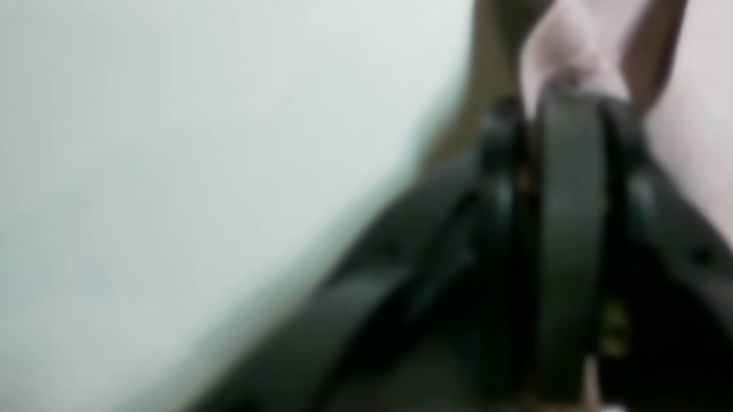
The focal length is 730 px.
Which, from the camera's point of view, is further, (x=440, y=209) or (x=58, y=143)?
(x=58, y=143)

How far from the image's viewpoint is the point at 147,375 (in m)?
0.137

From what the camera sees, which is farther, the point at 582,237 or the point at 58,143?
the point at 58,143

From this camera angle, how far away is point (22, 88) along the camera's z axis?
13.1 cm

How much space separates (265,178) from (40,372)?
0.048m

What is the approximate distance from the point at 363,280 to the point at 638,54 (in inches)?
3.21

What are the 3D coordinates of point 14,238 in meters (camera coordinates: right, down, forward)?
(-0.055, 0.005, 0.135)

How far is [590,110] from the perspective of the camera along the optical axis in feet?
0.340

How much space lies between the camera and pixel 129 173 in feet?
0.439

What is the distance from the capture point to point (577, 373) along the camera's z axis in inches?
3.84

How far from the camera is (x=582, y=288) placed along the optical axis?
94mm

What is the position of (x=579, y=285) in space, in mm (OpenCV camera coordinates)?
(28, 11, 94)

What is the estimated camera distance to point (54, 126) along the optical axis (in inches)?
5.21

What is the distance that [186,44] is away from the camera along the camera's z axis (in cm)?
13.1

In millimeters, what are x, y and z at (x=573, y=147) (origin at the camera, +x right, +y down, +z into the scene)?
(29, -8, 98)

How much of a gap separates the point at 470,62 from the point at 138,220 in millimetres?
63

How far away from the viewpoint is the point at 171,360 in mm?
137

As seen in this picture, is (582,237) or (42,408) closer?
(582,237)

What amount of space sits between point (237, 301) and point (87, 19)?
5.2cm

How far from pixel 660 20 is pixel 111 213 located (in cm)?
10.5

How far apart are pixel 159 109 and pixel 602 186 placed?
0.076 metres
